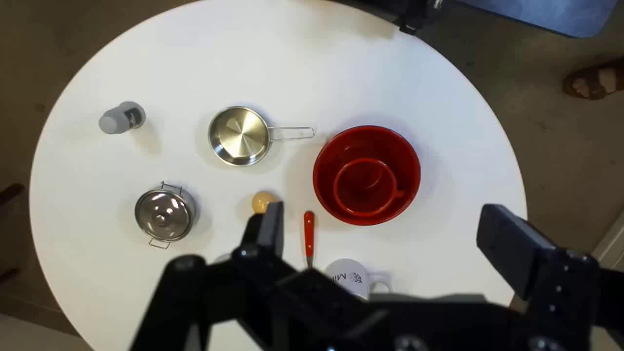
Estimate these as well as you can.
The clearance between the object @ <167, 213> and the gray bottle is 3.8 inches.
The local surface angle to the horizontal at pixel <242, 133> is 1 deg.
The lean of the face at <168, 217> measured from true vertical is 88 deg.
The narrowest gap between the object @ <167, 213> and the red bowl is 8.3 inches.
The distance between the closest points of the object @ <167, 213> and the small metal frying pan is 3.4 inches.
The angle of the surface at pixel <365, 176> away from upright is 89 deg.
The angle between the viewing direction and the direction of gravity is 21 deg.
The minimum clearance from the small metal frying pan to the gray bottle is 4.1 inches.
